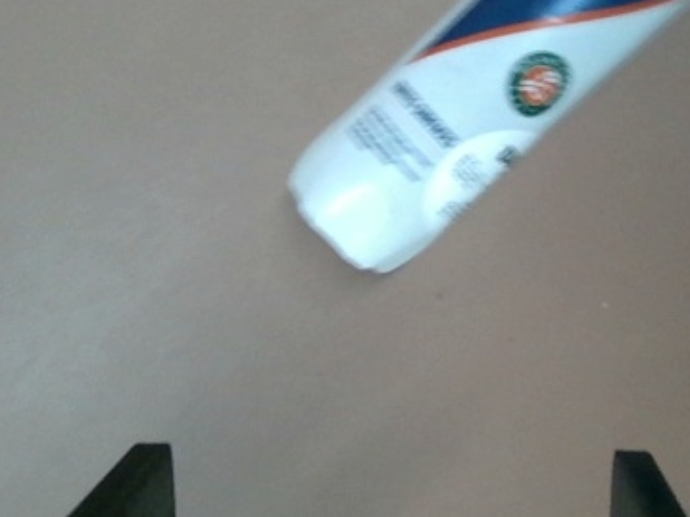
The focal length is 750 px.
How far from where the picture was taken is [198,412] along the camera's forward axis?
0.451m

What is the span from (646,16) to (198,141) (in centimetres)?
23.5

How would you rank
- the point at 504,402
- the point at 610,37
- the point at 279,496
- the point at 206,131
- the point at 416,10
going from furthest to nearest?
the point at 279,496, the point at 504,402, the point at 206,131, the point at 416,10, the point at 610,37

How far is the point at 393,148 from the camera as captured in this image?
0.329 meters

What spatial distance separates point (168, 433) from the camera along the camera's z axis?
456 mm

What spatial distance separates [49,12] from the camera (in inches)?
15.51

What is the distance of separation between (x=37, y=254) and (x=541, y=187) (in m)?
0.279

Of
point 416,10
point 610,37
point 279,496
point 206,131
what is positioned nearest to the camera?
point 610,37

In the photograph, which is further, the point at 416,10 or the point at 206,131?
the point at 206,131

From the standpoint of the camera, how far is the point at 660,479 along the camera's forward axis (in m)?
0.133

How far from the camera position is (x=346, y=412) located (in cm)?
44.3

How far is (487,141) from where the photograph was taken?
1.062 feet

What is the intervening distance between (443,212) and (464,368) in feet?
0.403

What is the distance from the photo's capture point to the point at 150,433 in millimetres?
457

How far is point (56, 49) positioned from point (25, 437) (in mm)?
224

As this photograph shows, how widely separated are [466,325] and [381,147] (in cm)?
13.7

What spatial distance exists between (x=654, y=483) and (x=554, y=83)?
22.1 cm

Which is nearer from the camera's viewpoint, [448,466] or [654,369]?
[654,369]

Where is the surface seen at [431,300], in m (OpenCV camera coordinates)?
(0.049, 0.023, 0.420)

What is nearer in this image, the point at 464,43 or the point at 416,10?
the point at 464,43

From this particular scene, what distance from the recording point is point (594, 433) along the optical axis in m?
0.432

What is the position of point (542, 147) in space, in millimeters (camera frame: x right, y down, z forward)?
(107, -60, 390)

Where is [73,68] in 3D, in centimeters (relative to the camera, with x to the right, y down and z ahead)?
(-14.0, -10.0, 40.1)
